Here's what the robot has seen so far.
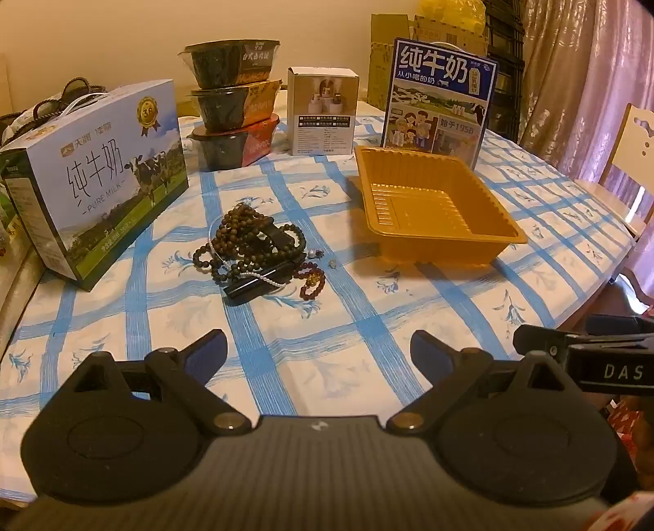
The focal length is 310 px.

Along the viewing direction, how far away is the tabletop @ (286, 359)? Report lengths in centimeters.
It's roughly 26.3 cm from the lens.
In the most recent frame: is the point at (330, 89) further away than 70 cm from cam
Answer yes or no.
no
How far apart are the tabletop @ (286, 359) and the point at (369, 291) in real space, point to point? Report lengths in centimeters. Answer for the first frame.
Roughly 12.4 cm.
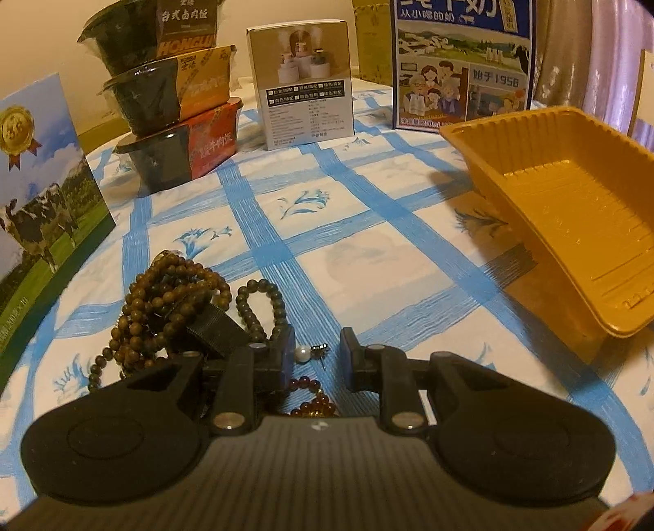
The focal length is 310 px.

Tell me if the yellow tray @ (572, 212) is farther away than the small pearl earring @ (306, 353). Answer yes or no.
yes
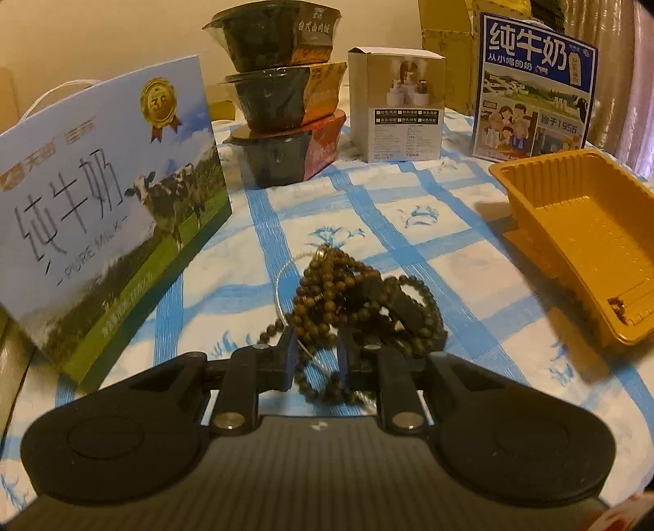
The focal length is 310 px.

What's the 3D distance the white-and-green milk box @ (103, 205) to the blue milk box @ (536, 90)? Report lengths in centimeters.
61.5 cm or so.
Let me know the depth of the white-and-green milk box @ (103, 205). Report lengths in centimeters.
Around 18.6 cm.
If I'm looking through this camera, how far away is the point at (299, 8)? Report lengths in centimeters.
Close to 27.0 cm.
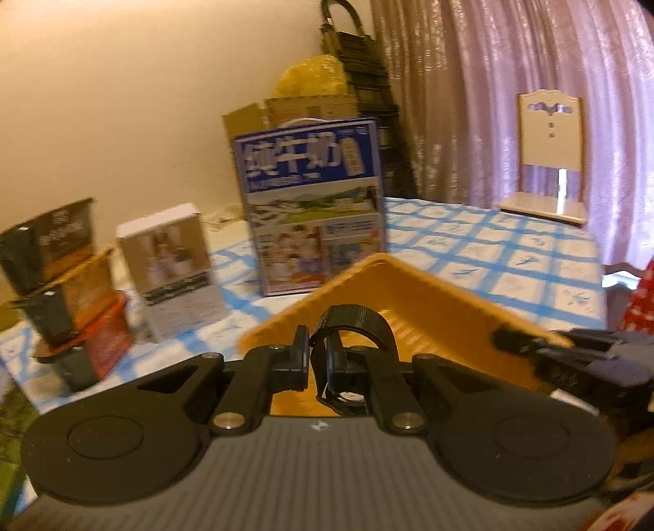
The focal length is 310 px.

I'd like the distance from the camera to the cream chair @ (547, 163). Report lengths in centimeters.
It's roughly 111.7 cm from the lens.
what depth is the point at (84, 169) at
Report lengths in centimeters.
The depth is 86.2 cm.
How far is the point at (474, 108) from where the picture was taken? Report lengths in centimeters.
Roughly 135.7 cm.
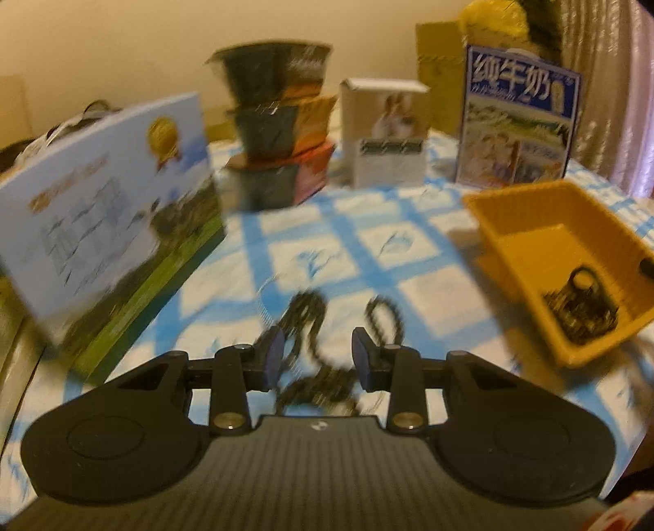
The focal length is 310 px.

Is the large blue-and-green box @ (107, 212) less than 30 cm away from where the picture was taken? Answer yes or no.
yes
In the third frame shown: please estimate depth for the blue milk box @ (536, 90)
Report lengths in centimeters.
Maybe 35.9 cm.
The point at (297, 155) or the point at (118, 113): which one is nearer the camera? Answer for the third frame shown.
The point at (118, 113) sits closer.
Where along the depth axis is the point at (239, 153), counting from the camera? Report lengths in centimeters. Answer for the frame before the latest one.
About 44.7 cm.
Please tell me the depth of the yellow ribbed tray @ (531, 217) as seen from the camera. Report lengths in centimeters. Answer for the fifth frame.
About 36.2 cm from the camera.
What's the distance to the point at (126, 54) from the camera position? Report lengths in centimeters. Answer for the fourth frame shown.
Somewhere near 84.0 cm.
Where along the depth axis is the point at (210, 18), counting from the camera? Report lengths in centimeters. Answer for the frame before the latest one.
About 102.6 cm.
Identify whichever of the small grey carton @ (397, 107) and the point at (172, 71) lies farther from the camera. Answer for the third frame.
Looks like the small grey carton @ (397, 107).
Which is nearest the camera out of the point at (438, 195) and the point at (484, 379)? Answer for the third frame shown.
That's the point at (484, 379).
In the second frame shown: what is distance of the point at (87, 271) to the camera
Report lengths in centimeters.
About 24.4 cm.
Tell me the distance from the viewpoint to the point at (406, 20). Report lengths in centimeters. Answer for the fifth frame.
Roughly 100.6 cm from the viewpoint.
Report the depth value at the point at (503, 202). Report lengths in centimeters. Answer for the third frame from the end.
It's roughly 36.4 cm from the lens.
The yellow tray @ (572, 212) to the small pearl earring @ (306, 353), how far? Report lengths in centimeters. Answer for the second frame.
It's about 28.1 cm.
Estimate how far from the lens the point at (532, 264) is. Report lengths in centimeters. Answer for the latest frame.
About 32.7 cm from the camera.
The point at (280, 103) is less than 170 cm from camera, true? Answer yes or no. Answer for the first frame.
yes
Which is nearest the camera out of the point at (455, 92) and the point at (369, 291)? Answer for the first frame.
The point at (369, 291) is nearer.
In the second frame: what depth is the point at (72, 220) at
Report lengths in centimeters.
Roughly 23.9 cm from the viewpoint.
